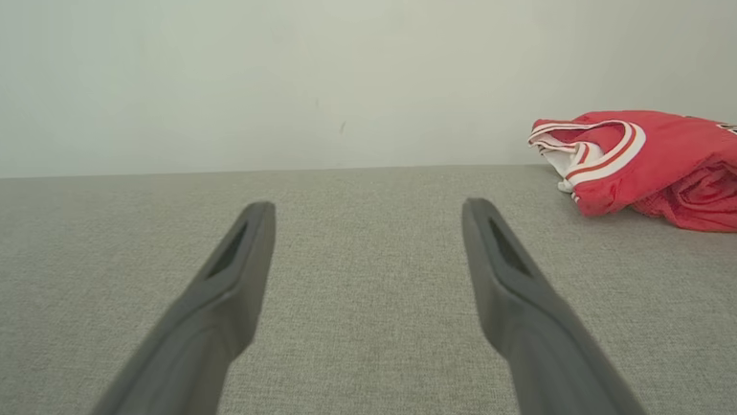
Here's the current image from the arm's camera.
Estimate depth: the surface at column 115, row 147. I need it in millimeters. It's about 728 millimeters away.
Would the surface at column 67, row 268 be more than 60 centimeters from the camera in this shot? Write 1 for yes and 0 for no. 0
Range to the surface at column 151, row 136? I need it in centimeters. Around 71.4 centimeters.
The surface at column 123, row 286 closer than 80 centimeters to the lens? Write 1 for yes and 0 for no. 1
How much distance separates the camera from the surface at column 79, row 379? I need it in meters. Close to 0.257 meters.
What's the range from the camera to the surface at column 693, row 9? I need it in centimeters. Estimated at 55.5 centimeters.
